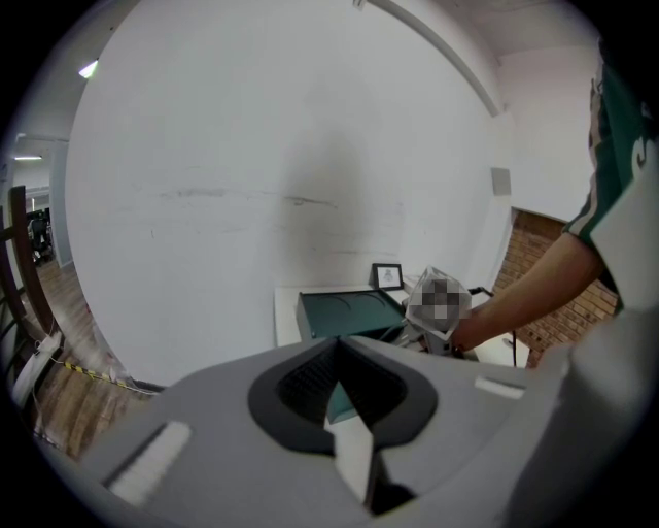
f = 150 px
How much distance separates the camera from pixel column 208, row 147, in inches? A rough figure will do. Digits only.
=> 11
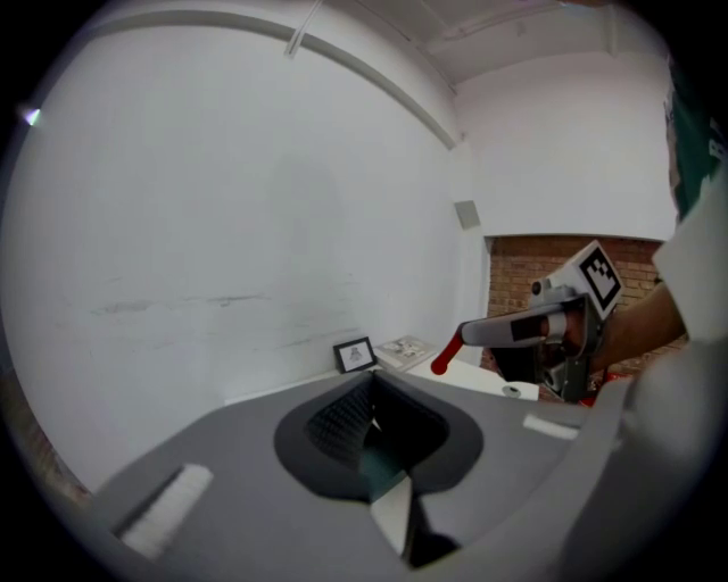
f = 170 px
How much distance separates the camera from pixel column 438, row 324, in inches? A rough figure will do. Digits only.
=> 41
